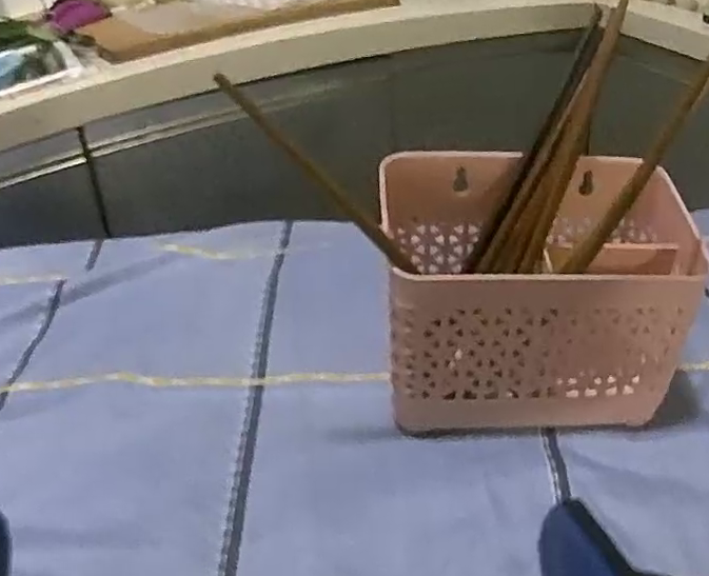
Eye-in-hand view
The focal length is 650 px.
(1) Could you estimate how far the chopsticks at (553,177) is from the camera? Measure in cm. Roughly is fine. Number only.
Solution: 33
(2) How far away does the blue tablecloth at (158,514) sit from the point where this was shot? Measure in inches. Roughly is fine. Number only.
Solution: 12
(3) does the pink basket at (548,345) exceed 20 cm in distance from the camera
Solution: yes
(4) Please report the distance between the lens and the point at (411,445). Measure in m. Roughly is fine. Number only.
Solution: 0.34
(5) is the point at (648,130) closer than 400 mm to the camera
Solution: no
